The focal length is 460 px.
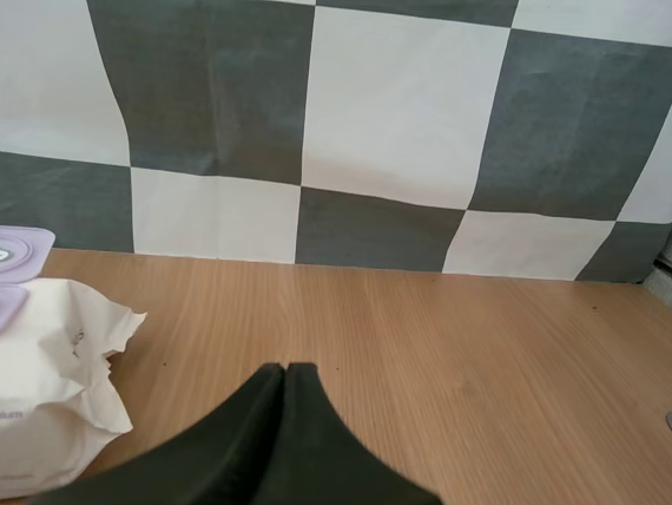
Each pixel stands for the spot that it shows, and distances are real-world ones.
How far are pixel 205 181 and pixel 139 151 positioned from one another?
62 mm

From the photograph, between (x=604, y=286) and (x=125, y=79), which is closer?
(x=125, y=79)

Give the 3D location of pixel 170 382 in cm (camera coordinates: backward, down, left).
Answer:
(-30.9, 8.8, 11.2)

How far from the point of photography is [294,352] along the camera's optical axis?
1.157ft

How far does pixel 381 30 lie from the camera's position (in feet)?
1.13

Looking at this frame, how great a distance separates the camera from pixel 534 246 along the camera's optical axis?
0.47 meters

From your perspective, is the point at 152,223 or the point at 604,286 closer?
the point at 152,223

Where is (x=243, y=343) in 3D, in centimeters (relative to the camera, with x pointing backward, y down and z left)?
(-35.2, 7.0, 7.1)

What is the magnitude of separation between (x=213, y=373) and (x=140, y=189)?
0.20m

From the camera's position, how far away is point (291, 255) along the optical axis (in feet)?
1.54

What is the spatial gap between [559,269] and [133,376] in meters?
0.43

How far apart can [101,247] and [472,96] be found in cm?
37.0

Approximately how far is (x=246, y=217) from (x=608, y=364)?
35.1 cm

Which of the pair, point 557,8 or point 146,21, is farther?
point 557,8

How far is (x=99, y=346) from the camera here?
0.897ft

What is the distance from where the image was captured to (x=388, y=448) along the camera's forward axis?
11.16 inches

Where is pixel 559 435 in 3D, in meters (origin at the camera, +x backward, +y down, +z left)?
(-0.309, 0.126, -0.154)

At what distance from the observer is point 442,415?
1.030 feet

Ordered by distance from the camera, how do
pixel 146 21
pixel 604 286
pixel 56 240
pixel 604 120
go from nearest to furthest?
pixel 146 21, pixel 604 120, pixel 56 240, pixel 604 286

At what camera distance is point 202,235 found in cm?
44.9

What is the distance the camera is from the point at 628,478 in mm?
285

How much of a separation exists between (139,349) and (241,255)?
6.06 inches

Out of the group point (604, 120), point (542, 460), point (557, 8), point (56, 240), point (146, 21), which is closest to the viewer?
point (542, 460)
